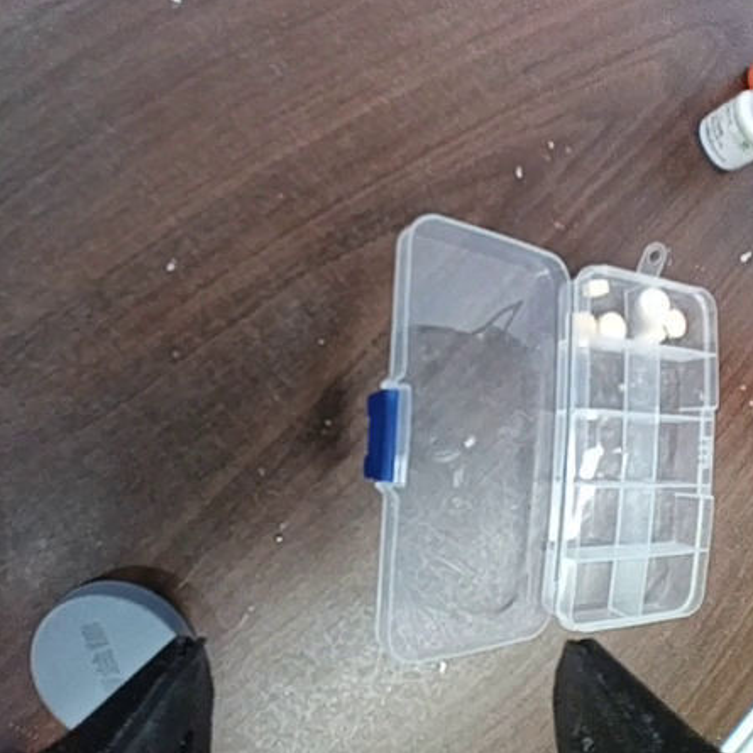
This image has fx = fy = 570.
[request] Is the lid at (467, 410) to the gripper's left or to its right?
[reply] Right
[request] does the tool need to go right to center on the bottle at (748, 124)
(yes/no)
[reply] Yes
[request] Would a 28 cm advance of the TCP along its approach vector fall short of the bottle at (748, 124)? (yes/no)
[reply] No
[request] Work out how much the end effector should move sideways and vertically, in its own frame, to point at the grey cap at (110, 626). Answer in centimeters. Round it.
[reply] Left: 8 cm and down: 4 cm
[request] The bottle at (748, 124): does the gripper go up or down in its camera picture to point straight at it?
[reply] Up
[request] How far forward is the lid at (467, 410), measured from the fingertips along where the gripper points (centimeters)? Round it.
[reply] About 10 cm
